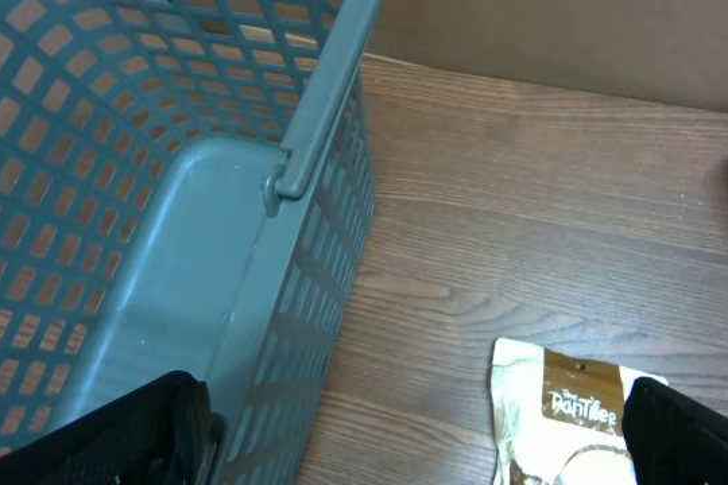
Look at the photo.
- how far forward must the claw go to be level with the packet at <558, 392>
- ~20.5 cm
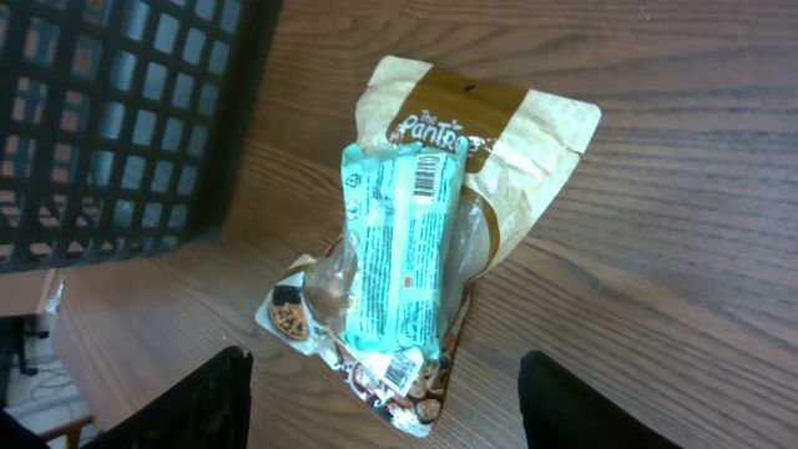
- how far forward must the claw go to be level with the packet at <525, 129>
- ~16.1 cm
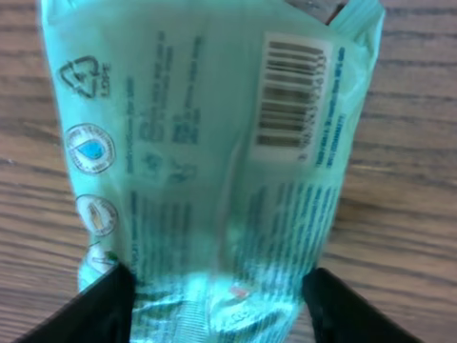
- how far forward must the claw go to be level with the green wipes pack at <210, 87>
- ~0.6 cm
